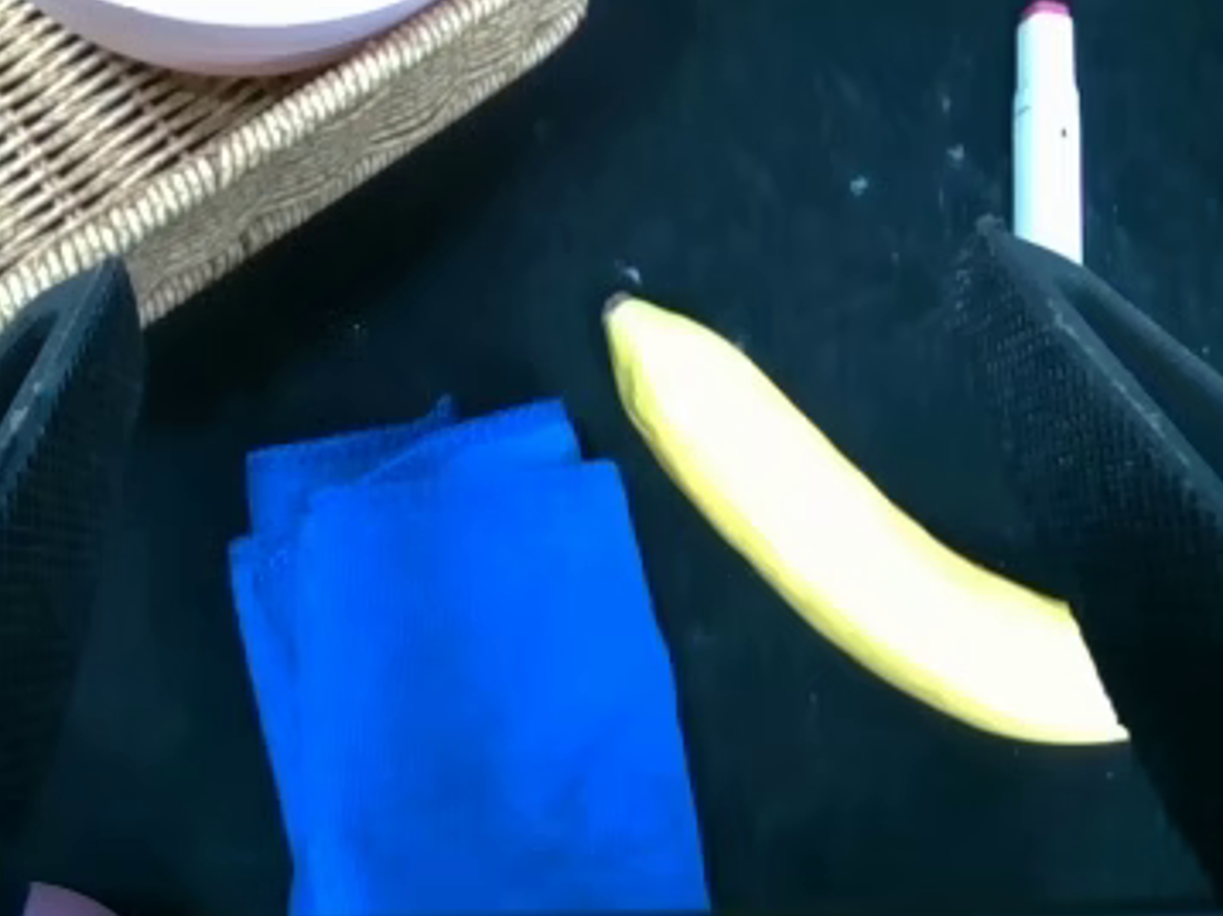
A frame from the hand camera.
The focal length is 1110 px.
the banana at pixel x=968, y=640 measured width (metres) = 0.034
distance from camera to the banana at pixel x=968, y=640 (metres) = 0.263
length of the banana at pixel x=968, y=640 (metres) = 0.150
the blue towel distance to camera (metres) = 0.232
